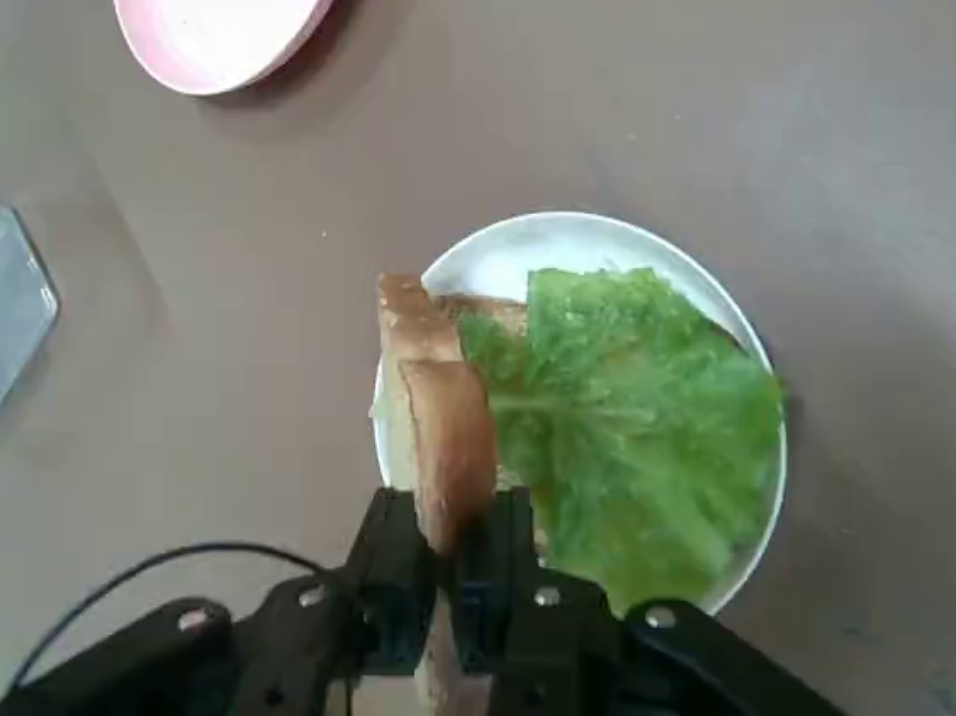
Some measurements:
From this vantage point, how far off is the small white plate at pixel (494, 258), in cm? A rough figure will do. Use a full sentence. The camera sees the small white plate at pixel (494, 258) at a depth of 30 centimetres.
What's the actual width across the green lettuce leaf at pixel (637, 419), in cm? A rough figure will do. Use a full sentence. The green lettuce leaf at pixel (637, 419) has a width of 10 centimetres.
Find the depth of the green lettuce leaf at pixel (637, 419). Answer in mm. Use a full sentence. In this image, the depth of the green lettuce leaf at pixel (637, 419) is roughly 237 millimetres.
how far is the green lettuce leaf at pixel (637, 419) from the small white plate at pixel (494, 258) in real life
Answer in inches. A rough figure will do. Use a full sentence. The vector from the small white plate at pixel (494, 258) to the green lettuce leaf at pixel (637, 419) has a length of 4 inches.
